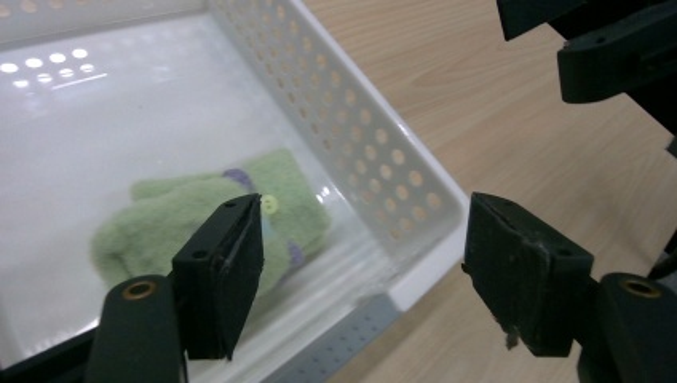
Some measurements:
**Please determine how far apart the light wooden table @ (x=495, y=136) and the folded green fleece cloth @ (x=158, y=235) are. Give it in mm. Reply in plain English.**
290mm or so.

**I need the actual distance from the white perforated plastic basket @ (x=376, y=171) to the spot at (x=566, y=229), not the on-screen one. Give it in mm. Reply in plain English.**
It comes to 193mm.

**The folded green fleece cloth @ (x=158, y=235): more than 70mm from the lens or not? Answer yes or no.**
Yes

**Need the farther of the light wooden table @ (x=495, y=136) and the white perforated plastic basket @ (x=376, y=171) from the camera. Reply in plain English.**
The light wooden table is more distant.

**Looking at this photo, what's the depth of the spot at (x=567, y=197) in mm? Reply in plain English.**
Approximately 308mm.

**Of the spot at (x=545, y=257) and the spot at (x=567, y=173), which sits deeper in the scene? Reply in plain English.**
The spot at (x=567, y=173) is the farther one.

